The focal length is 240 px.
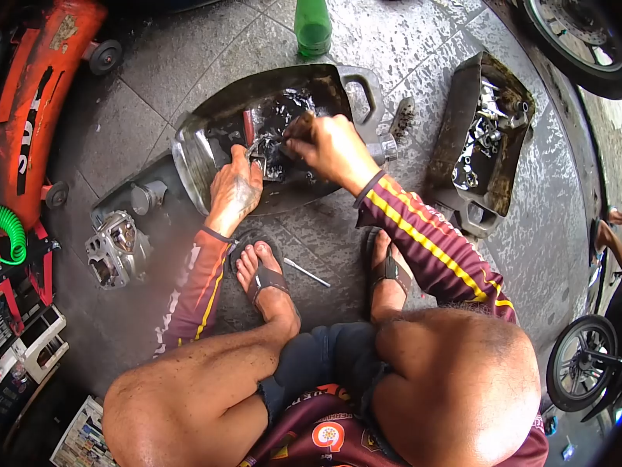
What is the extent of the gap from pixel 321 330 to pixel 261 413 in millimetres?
256

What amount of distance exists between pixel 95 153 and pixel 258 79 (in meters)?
0.494

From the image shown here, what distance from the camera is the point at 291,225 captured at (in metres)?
0.462

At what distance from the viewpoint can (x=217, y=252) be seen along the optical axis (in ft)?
1.015

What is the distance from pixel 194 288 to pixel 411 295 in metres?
0.455

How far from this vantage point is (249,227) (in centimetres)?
46.4

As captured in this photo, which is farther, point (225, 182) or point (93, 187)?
point (93, 187)

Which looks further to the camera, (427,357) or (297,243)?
(297,243)

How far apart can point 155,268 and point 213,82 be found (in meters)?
0.484

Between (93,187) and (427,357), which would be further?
(93,187)

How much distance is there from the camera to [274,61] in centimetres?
35.4

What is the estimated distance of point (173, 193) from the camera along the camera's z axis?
0.437 metres

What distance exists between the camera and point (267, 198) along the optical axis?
0.405 meters

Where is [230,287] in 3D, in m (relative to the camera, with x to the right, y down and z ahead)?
(-0.183, 0.123, 0.513)

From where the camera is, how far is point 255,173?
1.150ft

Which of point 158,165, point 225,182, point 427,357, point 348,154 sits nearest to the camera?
point 427,357

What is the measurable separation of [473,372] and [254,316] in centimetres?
51.6

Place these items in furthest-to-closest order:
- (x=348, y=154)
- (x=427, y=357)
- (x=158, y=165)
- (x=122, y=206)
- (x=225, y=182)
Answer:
(x=122, y=206), (x=158, y=165), (x=225, y=182), (x=348, y=154), (x=427, y=357)

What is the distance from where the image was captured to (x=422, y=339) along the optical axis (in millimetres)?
173

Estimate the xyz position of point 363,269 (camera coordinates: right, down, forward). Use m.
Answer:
(0.108, 0.073, 0.477)

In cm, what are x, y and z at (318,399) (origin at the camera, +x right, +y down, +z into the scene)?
(1.0, 17.2, 20.6)

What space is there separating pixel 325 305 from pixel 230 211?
31.5 cm

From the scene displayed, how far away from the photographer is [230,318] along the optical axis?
0.548 m
